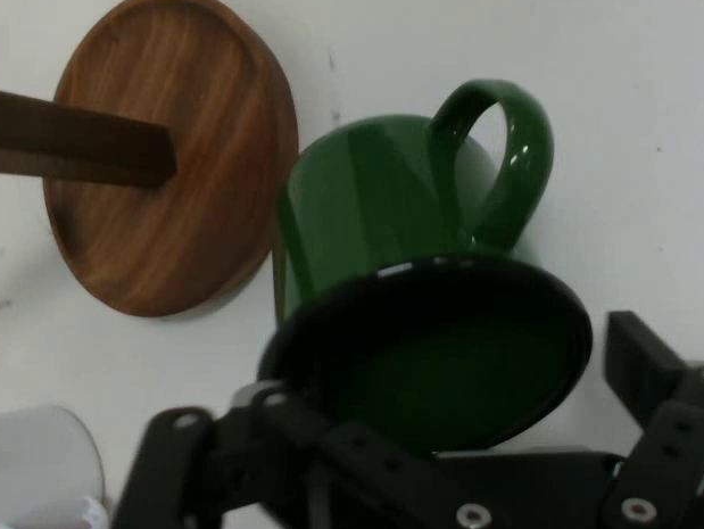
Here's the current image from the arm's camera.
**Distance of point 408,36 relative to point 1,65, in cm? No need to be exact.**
My estimate is 26 centimeters.

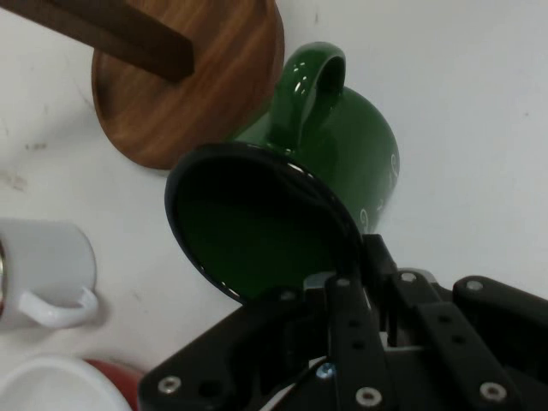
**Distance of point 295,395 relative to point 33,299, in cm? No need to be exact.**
My estimate is 27 centimeters.

